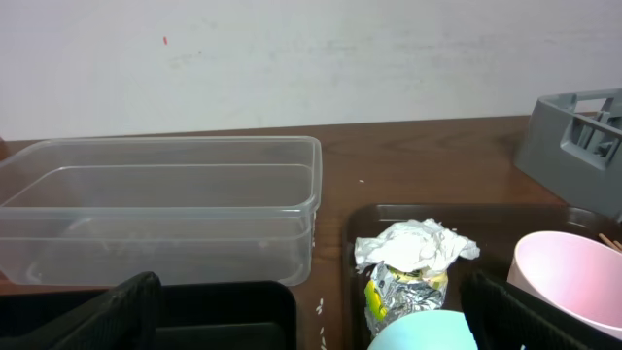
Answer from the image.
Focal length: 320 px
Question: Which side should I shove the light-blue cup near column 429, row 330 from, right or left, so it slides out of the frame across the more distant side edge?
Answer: right

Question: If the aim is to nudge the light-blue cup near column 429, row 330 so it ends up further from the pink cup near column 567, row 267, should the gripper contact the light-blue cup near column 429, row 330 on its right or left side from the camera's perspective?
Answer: right

